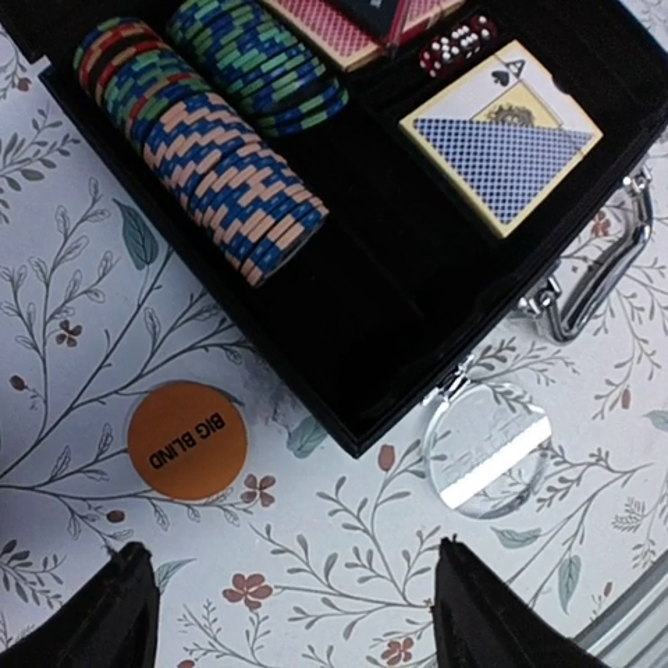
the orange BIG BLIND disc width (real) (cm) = 4.9
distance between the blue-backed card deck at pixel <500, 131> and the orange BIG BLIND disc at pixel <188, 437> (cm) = 18.4
